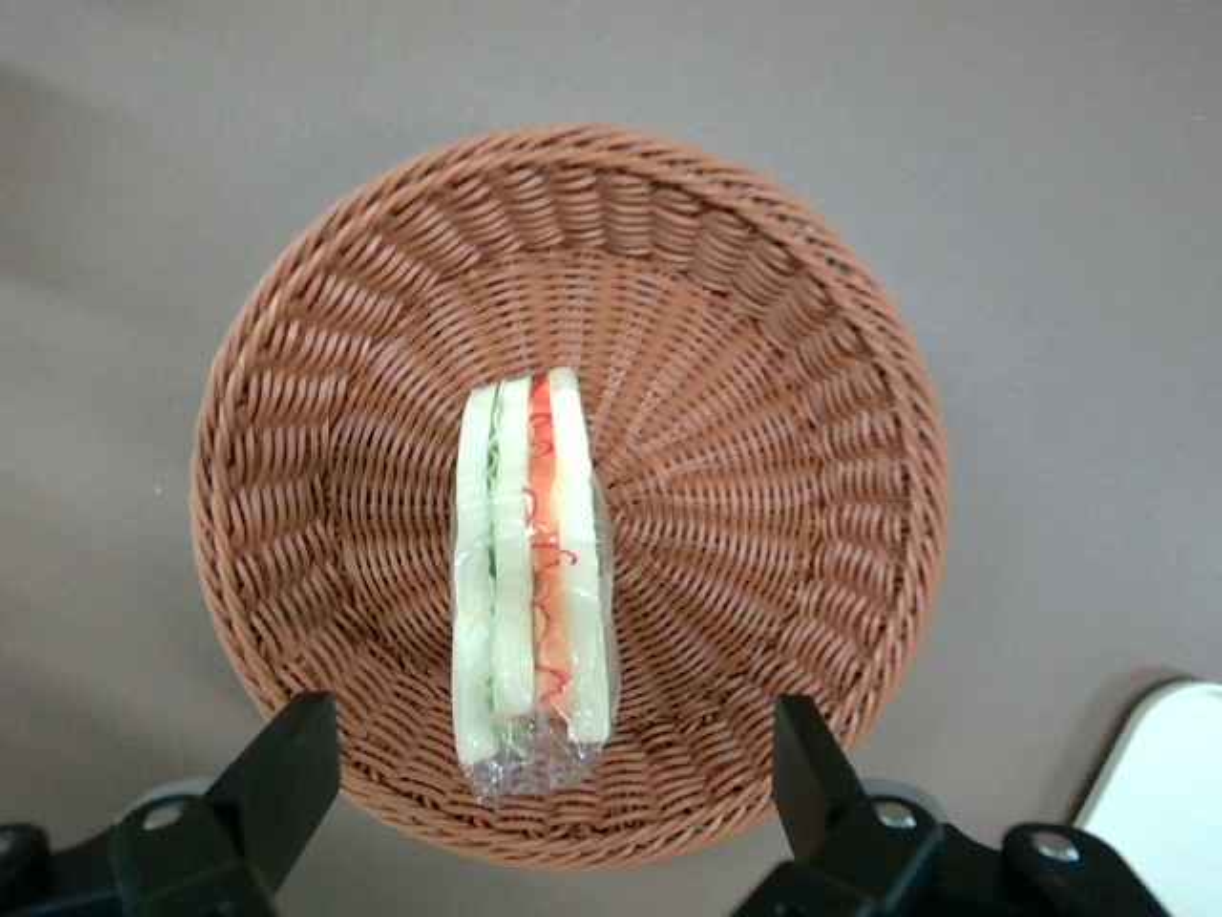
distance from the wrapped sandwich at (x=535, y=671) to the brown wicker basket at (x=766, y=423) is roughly 0.152 m
